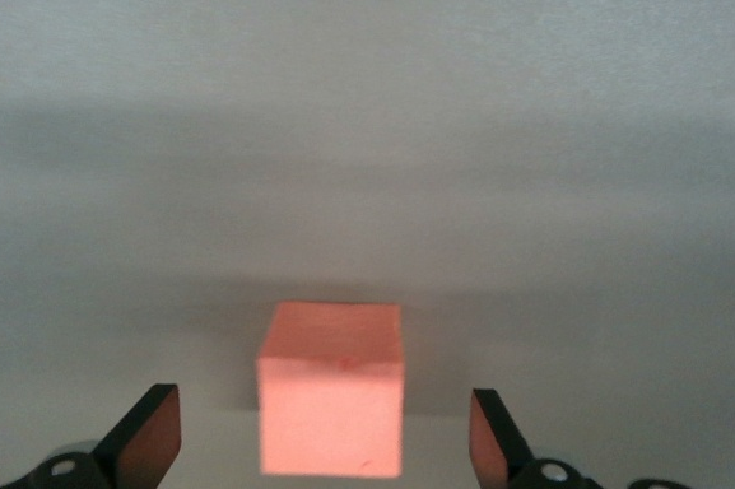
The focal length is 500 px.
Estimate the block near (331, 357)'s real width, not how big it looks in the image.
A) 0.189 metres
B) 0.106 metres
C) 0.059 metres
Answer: C) 0.059 metres
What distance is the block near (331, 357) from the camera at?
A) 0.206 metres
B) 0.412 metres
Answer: A) 0.206 metres
